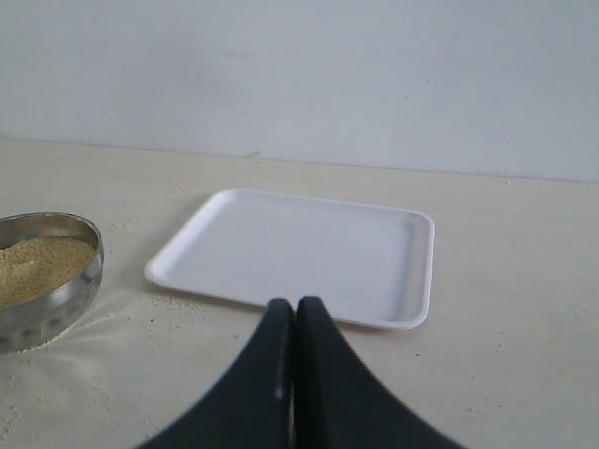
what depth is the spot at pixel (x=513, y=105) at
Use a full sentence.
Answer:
The image puts the spot at pixel (x=513, y=105) at a depth of 60.6 cm.
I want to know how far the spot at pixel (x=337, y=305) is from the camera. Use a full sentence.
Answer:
The spot at pixel (x=337, y=305) is at a depth of 44.3 cm.
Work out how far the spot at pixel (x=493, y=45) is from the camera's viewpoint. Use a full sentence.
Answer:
In this image, the depth of the spot at pixel (x=493, y=45) is roughly 57.1 cm.
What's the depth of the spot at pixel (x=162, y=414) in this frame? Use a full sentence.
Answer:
In camera coordinates, the spot at pixel (x=162, y=414) has a depth of 34.9 cm.
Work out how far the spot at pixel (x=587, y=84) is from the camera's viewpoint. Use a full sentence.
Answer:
In camera coordinates, the spot at pixel (x=587, y=84) has a depth of 57.4 cm.
